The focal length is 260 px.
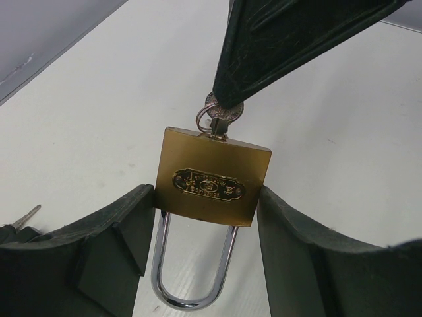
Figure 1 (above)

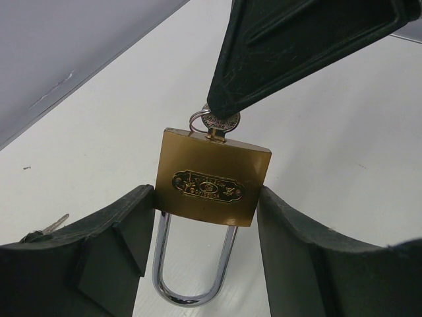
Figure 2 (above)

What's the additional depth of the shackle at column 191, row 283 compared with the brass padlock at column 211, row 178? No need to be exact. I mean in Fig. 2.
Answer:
16 centimetres
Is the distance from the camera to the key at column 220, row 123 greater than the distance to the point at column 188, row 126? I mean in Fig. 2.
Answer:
no
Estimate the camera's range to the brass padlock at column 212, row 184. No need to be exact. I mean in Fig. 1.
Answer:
13 centimetres
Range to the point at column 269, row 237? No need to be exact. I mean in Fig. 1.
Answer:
12 centimetres
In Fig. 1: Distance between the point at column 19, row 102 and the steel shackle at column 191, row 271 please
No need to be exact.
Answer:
39 centimetres
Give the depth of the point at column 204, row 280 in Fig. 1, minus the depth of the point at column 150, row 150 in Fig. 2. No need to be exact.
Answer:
-11 centimetres
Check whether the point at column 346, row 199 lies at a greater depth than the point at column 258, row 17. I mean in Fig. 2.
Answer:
yes
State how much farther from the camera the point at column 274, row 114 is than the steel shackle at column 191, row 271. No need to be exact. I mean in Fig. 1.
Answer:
10 centimetres
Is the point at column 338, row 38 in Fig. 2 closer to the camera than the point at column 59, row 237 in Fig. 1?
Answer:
no
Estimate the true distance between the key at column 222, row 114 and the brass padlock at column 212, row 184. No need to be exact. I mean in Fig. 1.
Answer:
4 centimetres
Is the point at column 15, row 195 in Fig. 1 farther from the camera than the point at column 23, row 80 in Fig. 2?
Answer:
no
